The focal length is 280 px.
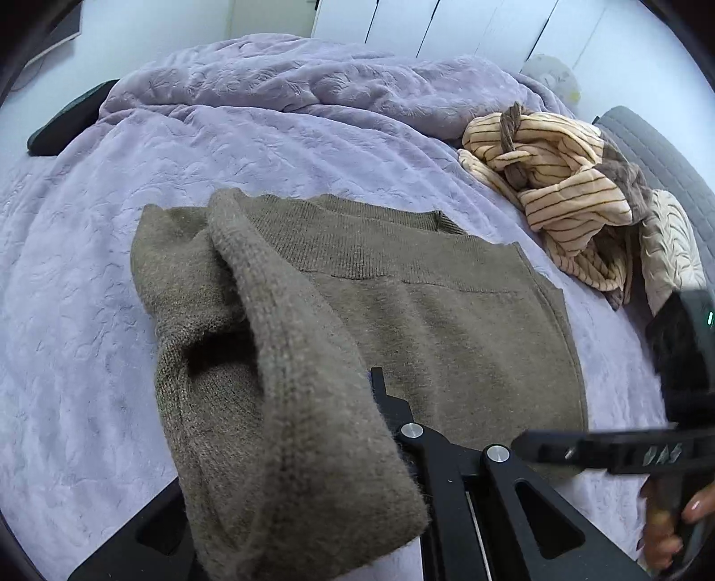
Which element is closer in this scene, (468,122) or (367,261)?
(367,261)

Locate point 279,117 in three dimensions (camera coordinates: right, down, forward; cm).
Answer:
(-11.6, -27.9, 33.5)

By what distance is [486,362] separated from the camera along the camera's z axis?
0.191 m

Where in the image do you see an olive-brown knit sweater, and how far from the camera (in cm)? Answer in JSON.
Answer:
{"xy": [447, 322], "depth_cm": 20.4}

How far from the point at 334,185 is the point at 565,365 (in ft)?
1.035

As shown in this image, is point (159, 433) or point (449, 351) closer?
point (159, 433)

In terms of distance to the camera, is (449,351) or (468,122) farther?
(468,122)

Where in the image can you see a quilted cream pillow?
(670, 250)

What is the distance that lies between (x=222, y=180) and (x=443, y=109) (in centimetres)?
43.4

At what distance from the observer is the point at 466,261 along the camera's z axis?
10.28 inches

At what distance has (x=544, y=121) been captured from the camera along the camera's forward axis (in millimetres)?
283

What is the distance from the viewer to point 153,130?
25.3cm

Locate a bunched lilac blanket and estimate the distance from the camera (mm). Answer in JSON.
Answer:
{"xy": [313, 76], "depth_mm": 369}

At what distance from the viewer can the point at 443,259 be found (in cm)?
25.1

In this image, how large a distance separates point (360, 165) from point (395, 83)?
0.950 ft

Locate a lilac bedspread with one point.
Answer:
(90, 268)

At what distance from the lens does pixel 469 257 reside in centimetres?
26.7

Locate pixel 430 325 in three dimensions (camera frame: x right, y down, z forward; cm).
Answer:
(5.5, 1.7, 20.2)

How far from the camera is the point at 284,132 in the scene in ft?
1.037

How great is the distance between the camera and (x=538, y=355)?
21.9cm

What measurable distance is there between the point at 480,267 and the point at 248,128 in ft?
1.119
